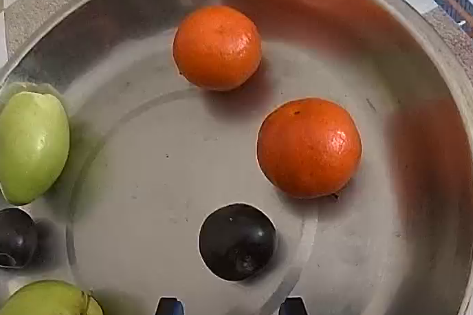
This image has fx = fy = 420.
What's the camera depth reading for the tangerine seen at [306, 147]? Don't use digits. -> Thirteen centimetres.
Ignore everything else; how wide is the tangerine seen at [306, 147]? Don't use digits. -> Four centimetres.
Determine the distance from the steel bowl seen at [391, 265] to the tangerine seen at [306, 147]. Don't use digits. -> Five centimetres.
